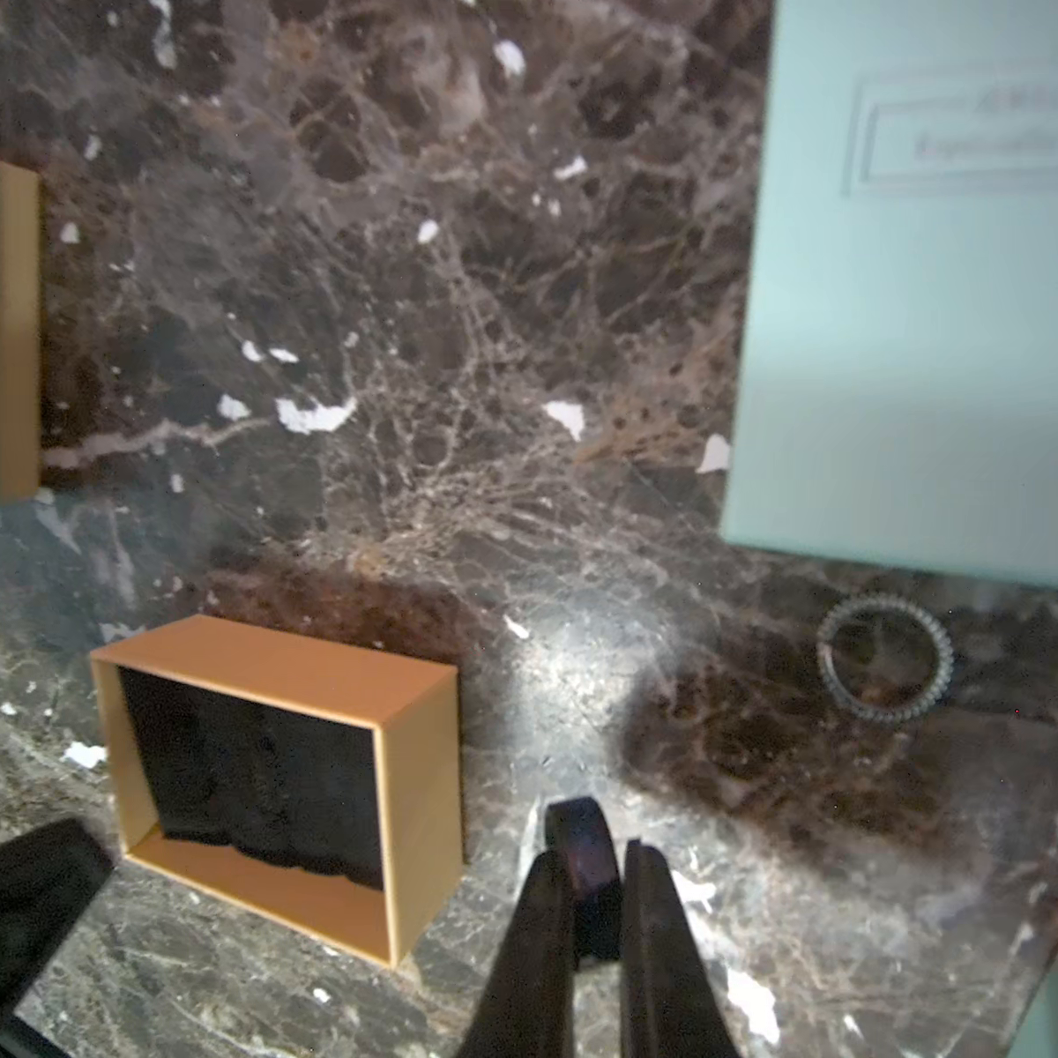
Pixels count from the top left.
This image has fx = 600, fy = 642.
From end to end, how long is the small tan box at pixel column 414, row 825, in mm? About 82mm.
